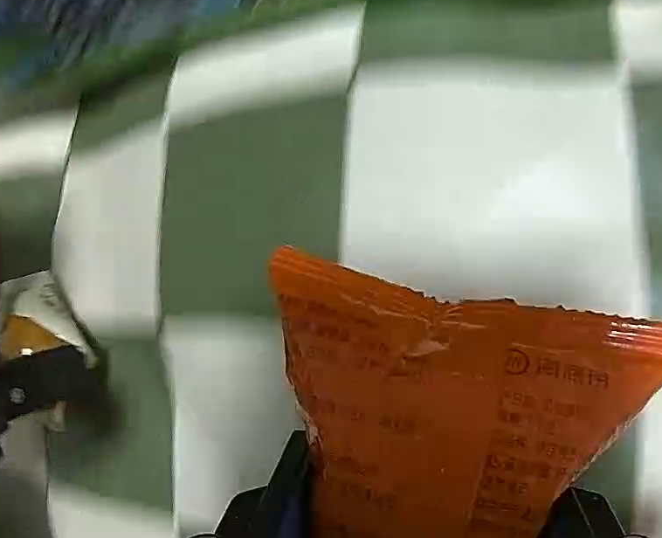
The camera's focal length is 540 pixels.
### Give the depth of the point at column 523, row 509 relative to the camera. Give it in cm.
8.1 cm

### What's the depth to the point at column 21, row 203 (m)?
0.232 m

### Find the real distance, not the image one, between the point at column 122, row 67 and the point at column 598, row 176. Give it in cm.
18.9 cm

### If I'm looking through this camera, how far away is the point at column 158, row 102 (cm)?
20.2 cm

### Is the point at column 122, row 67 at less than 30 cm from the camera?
yes

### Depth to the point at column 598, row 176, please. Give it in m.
0.131 m

